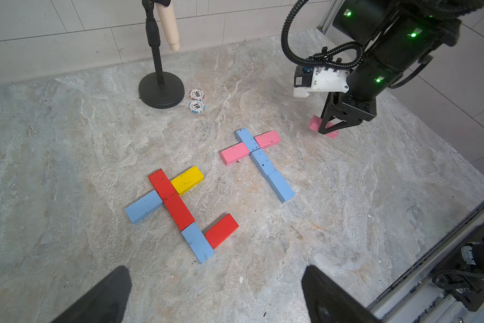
sideways move to the building blocks at pixel [172, 200] ... left 0.08 metres
horizontal and vertical TCP correction for the poker chips at pixel [196, 106] ... left 0.05 metres and up 0.01 metres
remaining end effector advance to the building blocks at pixel [172, 200] ... 0.21 metres
the poker chips at pixel [196, 106] range from camera ... 0.46 metres
